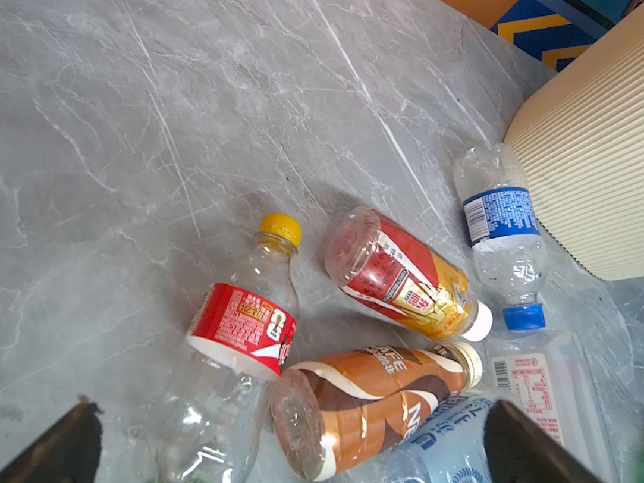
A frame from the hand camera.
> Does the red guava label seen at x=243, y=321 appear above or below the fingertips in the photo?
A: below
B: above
B
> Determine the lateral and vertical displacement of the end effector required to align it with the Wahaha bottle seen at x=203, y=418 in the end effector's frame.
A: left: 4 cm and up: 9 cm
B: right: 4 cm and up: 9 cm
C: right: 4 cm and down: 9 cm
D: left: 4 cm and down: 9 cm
D
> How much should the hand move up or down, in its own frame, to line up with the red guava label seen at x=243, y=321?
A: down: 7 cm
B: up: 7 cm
A
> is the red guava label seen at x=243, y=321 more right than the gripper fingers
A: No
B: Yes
A
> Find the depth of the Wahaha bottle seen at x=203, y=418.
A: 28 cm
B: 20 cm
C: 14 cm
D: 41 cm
B
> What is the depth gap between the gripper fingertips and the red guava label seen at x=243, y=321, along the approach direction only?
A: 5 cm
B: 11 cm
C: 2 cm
B
